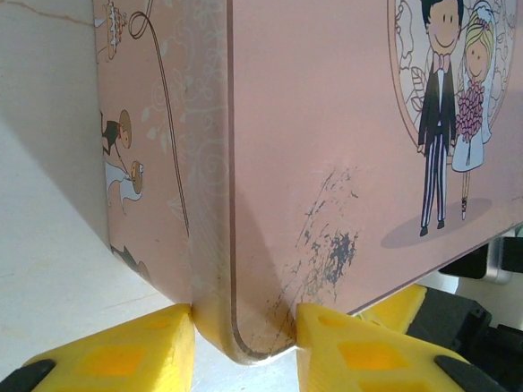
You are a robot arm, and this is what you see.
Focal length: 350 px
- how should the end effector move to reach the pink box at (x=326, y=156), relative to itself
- 2.3cm to the right / 3.9cm up / 2.2cm forward.
